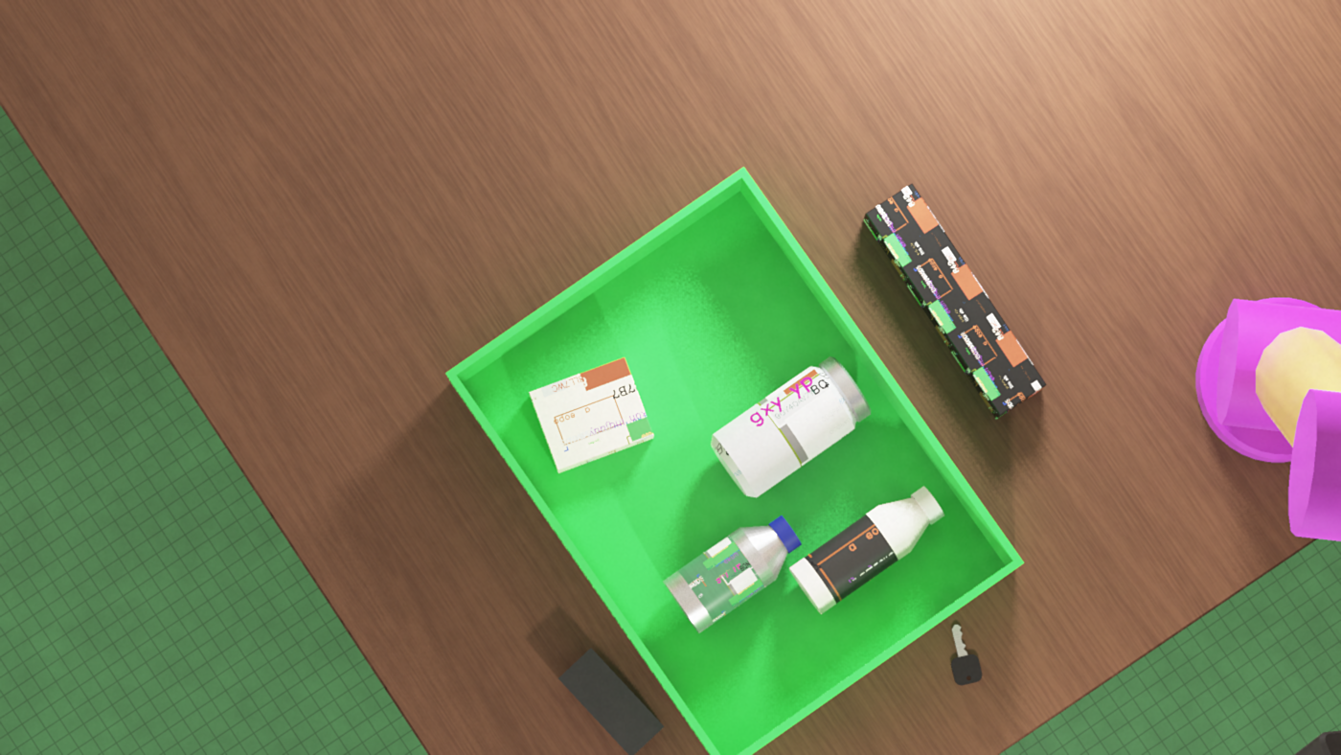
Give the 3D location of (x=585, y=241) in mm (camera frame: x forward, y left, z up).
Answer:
(3205, 72, 115)

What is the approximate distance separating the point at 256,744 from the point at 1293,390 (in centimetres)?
156.0

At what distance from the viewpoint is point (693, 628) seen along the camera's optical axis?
10.395 feet

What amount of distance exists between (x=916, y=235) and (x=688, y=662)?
0.41 metres

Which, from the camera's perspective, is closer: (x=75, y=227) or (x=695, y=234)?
(x=695, y=234)

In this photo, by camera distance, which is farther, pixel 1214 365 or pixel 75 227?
pixel 75 227

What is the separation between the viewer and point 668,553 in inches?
124.99

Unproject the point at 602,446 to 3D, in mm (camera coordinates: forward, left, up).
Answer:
(3157, 57, -58)

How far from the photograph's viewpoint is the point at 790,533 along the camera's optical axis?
10.287ft

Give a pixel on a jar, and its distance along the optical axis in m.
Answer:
(790, 426), 3.122 m

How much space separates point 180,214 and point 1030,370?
0.73m

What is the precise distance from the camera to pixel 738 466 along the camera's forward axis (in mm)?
3119

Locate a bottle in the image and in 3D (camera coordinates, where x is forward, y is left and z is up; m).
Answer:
[865,549], at (3.129, -0.161, -0.142)

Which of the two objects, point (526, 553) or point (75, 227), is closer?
point (526, 553)

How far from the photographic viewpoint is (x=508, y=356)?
3192mm

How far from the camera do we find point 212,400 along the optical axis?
3.19 m

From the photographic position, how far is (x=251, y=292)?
320.0cm

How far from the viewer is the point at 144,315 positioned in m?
3.20

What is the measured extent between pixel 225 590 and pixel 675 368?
1040 mm
